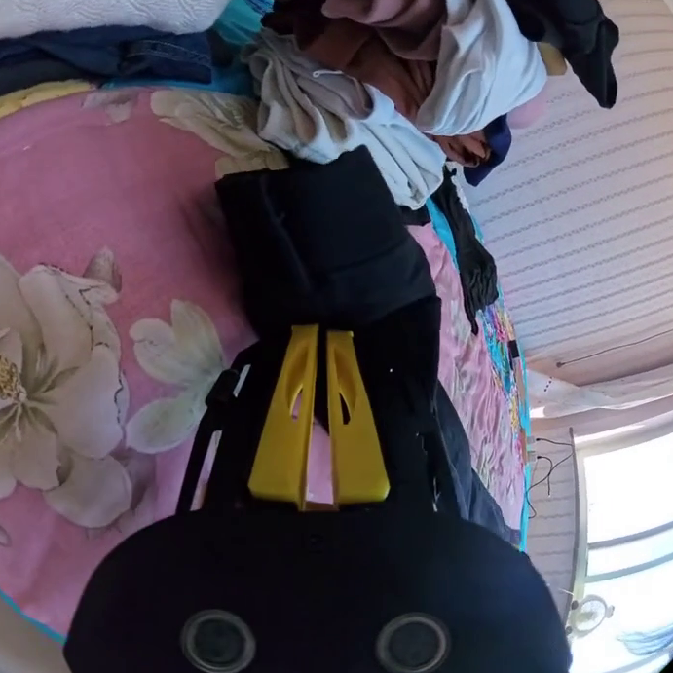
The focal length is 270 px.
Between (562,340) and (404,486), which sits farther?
(562,340)

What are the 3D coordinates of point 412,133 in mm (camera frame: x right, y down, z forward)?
(121, -313, 349)

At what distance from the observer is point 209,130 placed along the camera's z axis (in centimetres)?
20.6

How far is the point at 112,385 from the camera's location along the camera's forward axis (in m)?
0.12

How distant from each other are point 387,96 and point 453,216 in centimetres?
84.9

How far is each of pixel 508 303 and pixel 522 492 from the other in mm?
1591

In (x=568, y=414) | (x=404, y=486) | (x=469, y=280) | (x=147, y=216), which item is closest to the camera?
(x=404, y=486)

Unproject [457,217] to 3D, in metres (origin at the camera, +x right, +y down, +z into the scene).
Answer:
(0.490, -0.472, 0.986)

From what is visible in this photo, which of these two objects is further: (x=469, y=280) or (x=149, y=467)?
(x=469, y=280)

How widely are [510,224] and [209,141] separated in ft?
7.49

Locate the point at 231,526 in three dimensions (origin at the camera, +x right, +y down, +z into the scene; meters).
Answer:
(-0.022, 0.041, 0.048)

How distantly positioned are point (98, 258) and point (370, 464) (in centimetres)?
17.7

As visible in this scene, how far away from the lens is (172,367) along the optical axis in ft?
0.49

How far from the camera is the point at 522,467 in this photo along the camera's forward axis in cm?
131.7

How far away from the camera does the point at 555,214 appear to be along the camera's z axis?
5.175 ft

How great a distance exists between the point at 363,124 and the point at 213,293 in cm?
27.6

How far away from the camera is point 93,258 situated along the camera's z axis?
119 millimetres

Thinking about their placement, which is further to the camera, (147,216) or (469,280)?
(469,280)

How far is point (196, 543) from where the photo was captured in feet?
0.14

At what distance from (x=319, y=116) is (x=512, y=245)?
7.281 feet

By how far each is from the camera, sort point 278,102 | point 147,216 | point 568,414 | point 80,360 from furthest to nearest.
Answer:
point 568,414 → point 278,102 → point 147,216 → point 80,360

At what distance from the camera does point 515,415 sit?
1.30 meters

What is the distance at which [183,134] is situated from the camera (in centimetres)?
17.9
